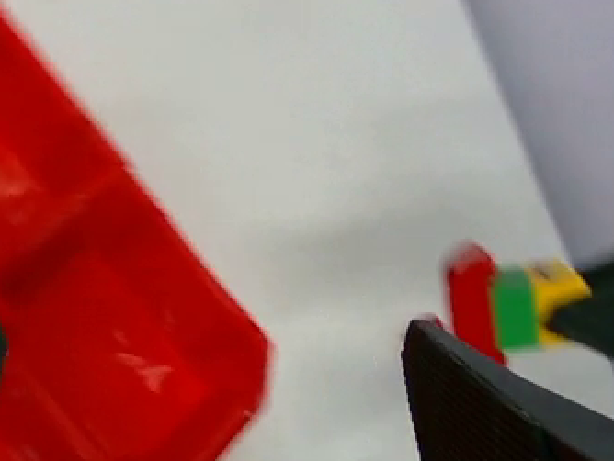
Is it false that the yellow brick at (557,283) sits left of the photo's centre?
yes
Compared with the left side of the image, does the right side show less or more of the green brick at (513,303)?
more
